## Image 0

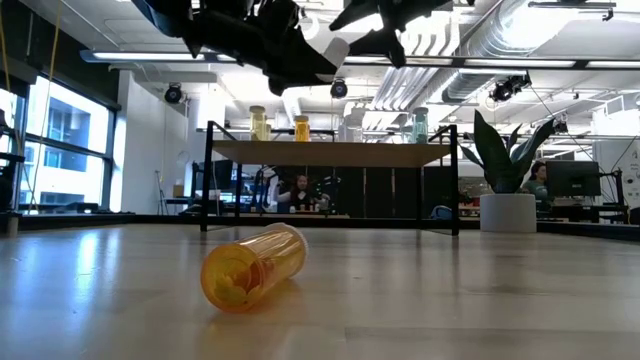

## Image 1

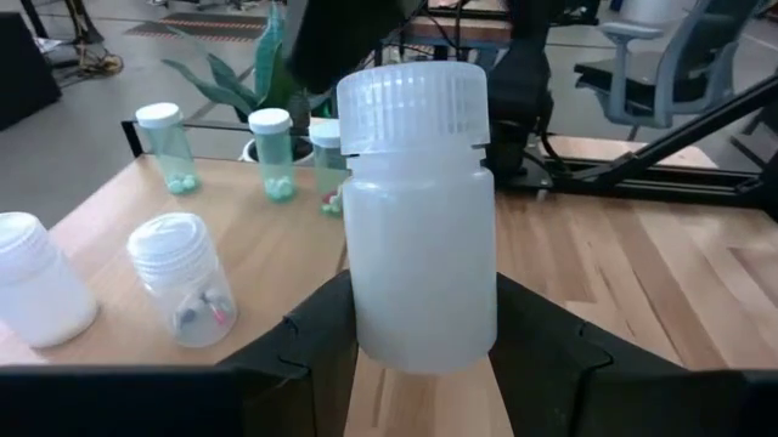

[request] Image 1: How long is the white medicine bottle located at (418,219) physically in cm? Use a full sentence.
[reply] The actual length of the white medicine bottle located at (418,219) is close to 6.6 centimetres.
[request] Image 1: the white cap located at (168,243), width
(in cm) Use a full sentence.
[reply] A grasp on the white cap located at (168,243) requires a jaw opening of about 3.6 centimetres.
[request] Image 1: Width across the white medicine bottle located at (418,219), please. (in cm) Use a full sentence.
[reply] Width-wise, the white medicine bottle located at (418,219) comes in at 3.4 centimetres.
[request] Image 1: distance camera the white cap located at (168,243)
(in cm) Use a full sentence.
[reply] Relative to the camera, the white cap located at (168,243) sits at a depth of 18.5 centimetres.
